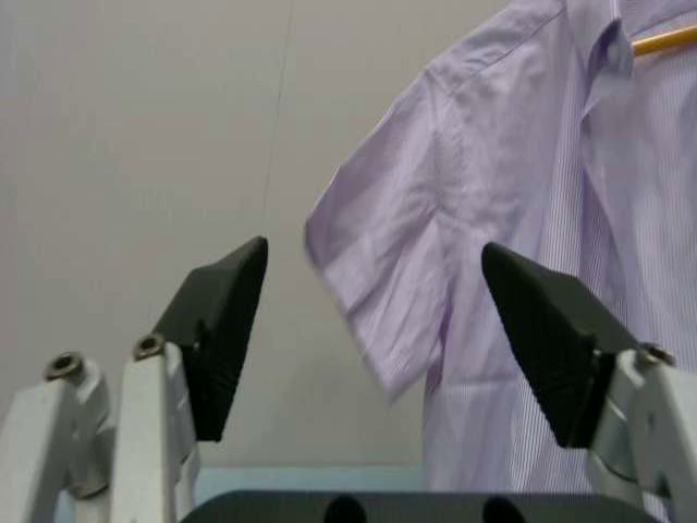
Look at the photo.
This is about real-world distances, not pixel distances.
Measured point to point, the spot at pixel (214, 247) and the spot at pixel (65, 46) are 302 millimetres apart.
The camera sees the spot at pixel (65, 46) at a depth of 517 millimetres.
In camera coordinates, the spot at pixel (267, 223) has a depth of 636 millimetres.
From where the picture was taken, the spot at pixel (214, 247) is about 594 millimetres away.
